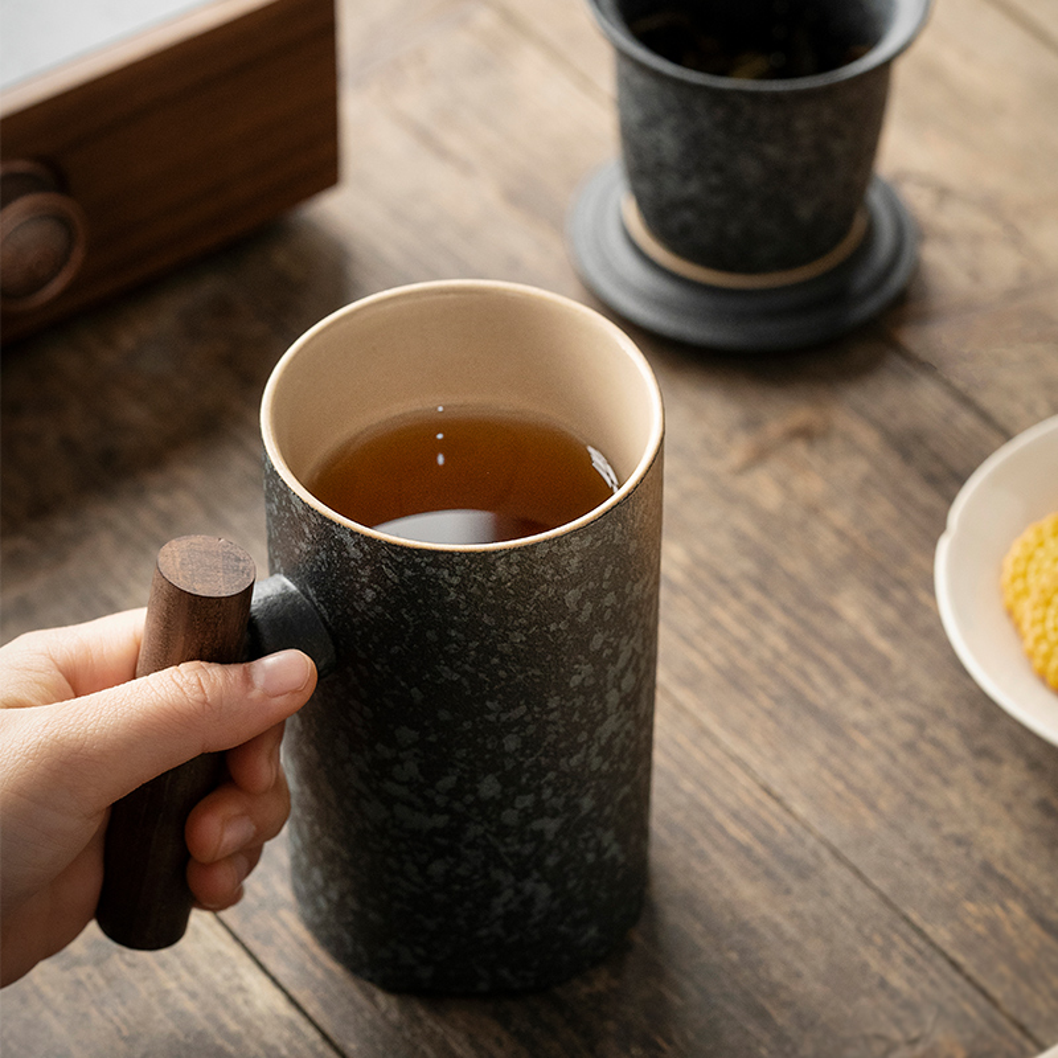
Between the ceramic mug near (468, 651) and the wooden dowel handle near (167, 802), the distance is 0.079 meters.
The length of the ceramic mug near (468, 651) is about 0.150 meters.
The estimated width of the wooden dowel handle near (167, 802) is 0.024 meters.
